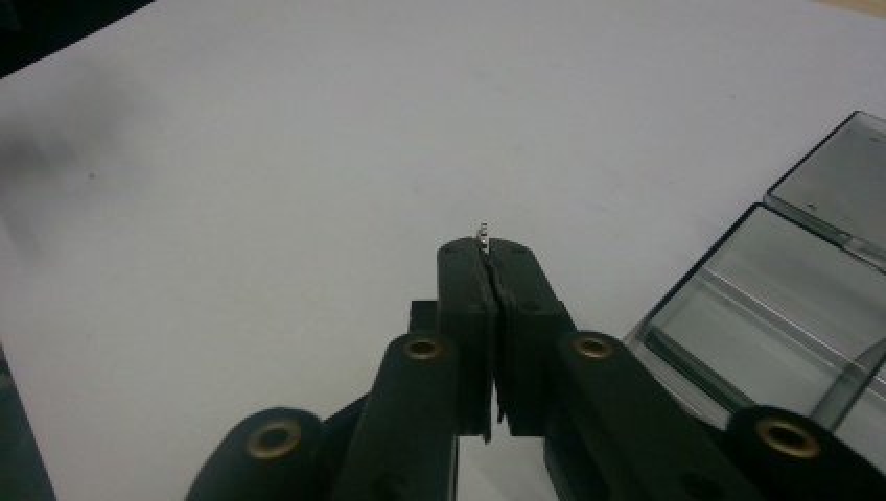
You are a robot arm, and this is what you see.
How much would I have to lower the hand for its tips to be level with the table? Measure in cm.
I'd estimate 9.9 cm.
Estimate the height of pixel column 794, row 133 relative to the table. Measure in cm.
Its height is 0.0 cm.
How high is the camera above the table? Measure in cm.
It's 19.6 cm up.
